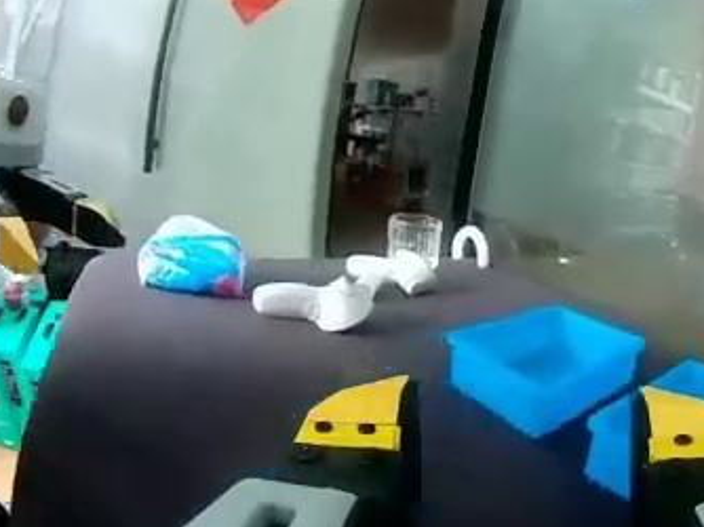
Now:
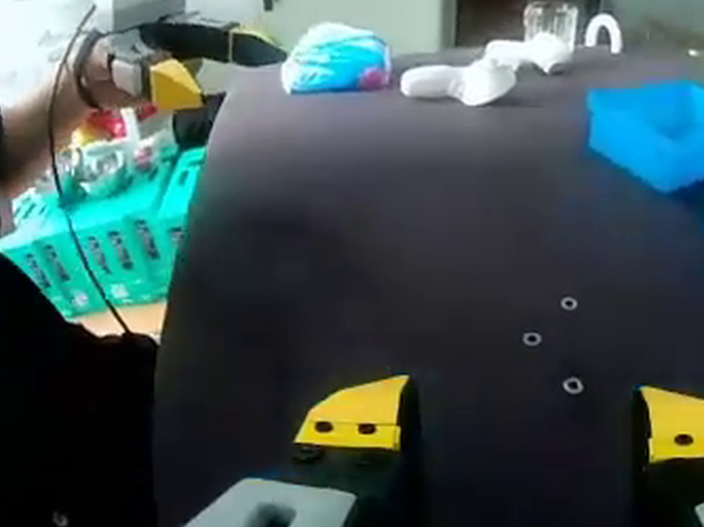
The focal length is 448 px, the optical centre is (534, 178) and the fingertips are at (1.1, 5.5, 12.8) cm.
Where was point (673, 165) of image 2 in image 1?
[544, 405]
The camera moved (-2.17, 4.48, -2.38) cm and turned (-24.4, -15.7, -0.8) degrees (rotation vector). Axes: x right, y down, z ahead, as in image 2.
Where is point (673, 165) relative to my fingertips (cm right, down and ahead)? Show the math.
Match in image 1: (544, 405)
Lens distortion: too large to triangulate
Estimated depth ≈ 36.6 cm
Right of the camera ≈ 11.8 cm
Down from the camera ≈ -1.1 cm
Offset = (right, down, depth) - fingertips = (11.8, -1.1, 36.6) - (1.1, 5.5, 12.8) = (10.7, -6.6, 23.8) cm
Between the fingers? no
